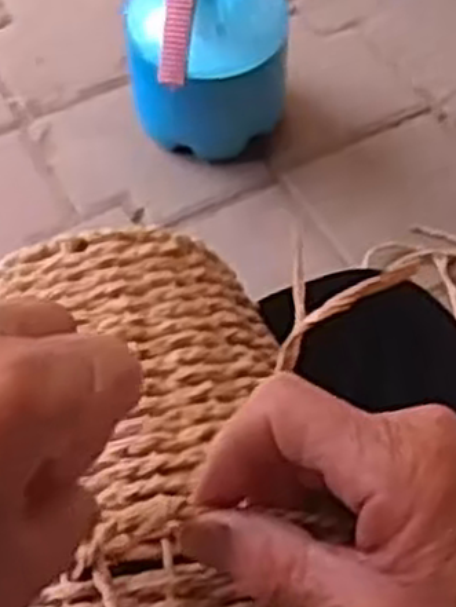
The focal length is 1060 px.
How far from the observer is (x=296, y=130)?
1.152 meters

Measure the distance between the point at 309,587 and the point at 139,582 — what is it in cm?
5.8

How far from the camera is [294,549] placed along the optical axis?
0.969 feet

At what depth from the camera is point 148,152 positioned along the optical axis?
1.123 meters

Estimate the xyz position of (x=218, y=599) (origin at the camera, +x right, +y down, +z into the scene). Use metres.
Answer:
(-0.003, 0.088, 0.325)

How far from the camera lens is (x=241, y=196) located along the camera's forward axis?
3.618 ft

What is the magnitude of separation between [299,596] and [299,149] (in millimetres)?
882

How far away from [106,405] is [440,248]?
838mm

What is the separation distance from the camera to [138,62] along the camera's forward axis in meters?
1.039

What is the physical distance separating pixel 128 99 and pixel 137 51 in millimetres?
122

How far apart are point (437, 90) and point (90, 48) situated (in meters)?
0.401

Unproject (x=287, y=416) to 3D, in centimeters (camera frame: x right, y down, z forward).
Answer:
(1.6, 3.0, 28.9)

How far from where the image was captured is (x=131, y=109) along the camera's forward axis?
114.6 centimetres

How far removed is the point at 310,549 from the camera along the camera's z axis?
0.294 meters

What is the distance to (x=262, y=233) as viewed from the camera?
1077 mm

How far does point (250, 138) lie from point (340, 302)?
2.536ft

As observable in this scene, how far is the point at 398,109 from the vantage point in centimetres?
117.5

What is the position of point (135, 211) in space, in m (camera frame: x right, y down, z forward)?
(-0.094, -0.095, 1.084)
